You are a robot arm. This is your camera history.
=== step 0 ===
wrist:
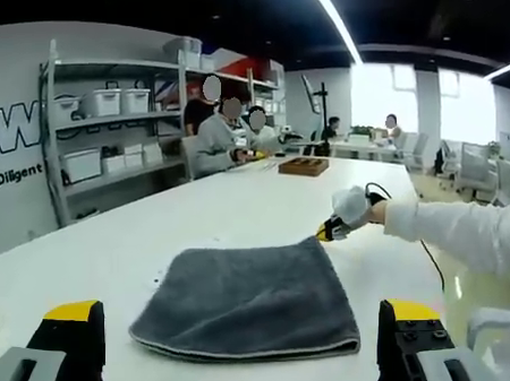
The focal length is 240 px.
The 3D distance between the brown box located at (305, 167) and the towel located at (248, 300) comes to one hundred twelve centimetres.
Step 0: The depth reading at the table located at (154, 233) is seventy centimetres.
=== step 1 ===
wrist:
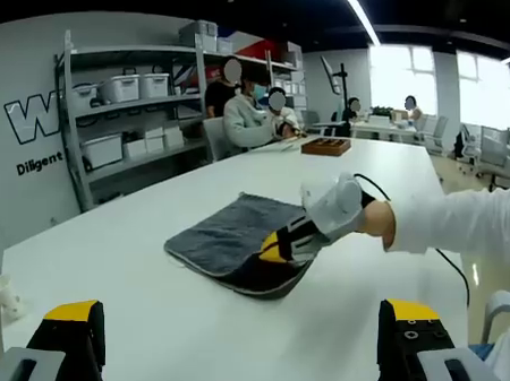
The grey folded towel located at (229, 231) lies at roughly sixty centimetres from the camera.
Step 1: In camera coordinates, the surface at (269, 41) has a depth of four hundred sixty-three centimetres.
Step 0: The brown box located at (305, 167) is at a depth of one hundred forty-two centimetres.
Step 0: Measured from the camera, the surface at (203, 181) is one hundred thirty-six centimetres away.
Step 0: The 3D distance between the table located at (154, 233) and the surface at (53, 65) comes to one hundred seventy-six centimetres.
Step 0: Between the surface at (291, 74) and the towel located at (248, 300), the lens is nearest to the towel located at (248, 300).
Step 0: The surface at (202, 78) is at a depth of three hundred six centimetres.
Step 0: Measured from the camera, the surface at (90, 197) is two hundred twenty centimetres away.
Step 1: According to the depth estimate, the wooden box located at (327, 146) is one hundred forty-two centimetres from the camera.
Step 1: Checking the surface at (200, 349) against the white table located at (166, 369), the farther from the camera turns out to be the surface at (200, 349).
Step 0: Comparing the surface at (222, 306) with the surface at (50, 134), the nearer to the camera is the surface at (222, 306).
